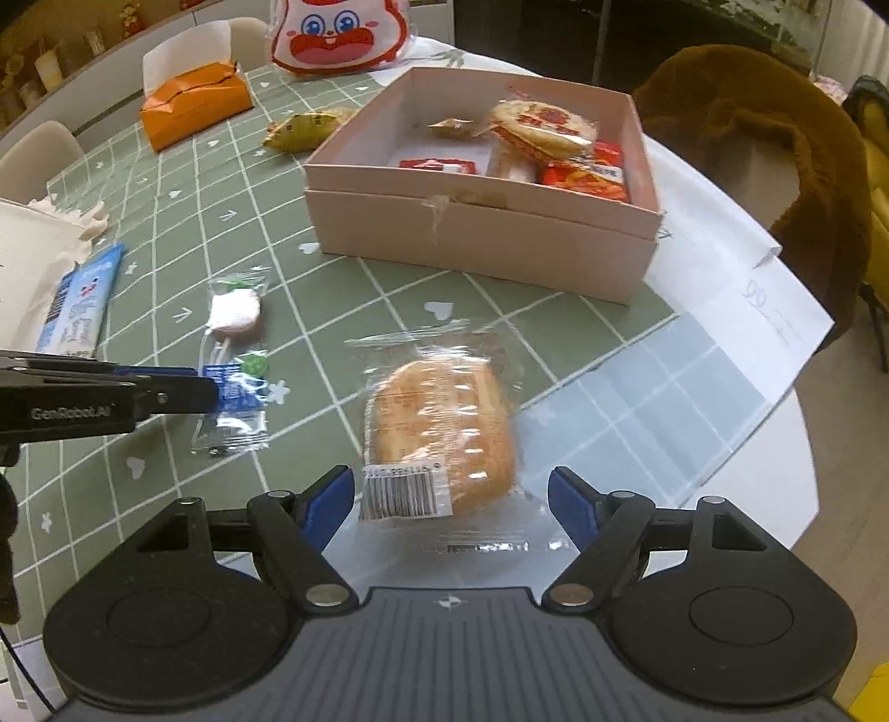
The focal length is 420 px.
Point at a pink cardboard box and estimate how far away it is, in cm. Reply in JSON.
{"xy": [535, 234], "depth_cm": 20.6}
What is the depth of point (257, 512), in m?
0.08
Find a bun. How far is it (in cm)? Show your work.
Location: (439, 407)
Edges: (373, 445), (508, 426)
Span in pixels = sqrt((508 - 373)^2 + (445 - 426)^2) = 136 px
True span ≈ 4.8 cm
Depth = focal length * true span / span in pixels = 420 * 4.8 / 136 = 14.8 cm
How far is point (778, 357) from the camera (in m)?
0.21
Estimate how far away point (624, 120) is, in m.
0.28
